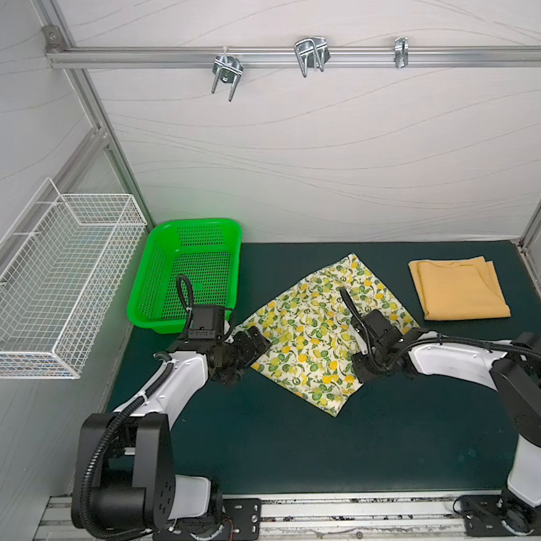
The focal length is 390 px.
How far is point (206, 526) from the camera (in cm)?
69.0
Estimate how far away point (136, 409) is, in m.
0.472
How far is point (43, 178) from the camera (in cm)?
74.1
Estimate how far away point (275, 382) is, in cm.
93.5
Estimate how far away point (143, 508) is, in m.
0.419
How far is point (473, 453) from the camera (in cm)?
84.0
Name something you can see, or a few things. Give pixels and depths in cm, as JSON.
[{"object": "white wire basket", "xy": [32, 308], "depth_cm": 69.0}]
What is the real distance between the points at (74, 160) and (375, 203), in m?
0.769
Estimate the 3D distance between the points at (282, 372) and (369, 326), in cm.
29.1
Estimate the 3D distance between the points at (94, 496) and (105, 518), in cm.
2.7
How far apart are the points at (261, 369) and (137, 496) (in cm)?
52.8
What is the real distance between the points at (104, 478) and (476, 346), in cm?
51.6
